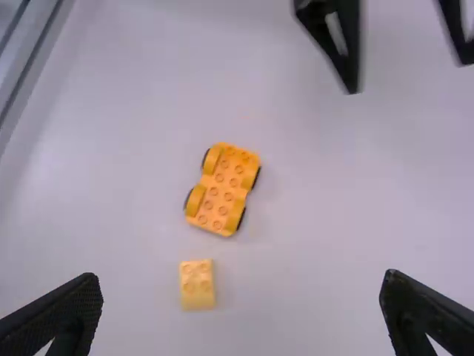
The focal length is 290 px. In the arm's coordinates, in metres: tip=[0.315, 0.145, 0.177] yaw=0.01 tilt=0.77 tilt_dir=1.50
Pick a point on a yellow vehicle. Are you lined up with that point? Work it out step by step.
Yellow vehicle: pixel (215, 208)
Where the gripper would land if lowered vertically: (224, 279)
Offset right in the image ≈ -0.011 m
Offset up in the image ≈ 0.069 m
Image right, in the arm's axes = (cos(yaw), sin(yaw)) = (cos(0.01), sin(0.01)) = (1.000, 0.010)
Image up, in the arm's axes = (-sin(yaw), cos(yaw)) = (-0.010, 1.000)
Move = offset right × image right + offset up × image up = -0.011 × (1.000, 0.010) + 0.069 × (-0.010, 1.000) = (-0.012, 0.069) m
New position = tip + move = (0.315, 0.145) + (-0.012, 0.069) = (0.303, 0.214) m
Length of the move = √((-0.012)² + 0.069²) = 0.070 m
Lined up (within 0.02 m)? 0.070 ≥ 0.02, so no
